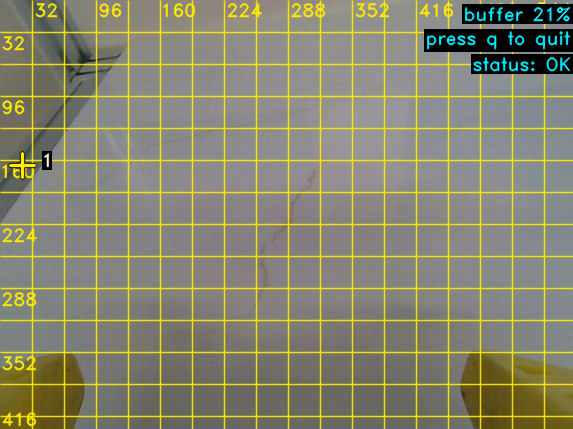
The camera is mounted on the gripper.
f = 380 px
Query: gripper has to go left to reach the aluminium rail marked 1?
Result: Yes
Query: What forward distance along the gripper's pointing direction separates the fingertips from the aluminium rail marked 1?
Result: ~250 millimetres
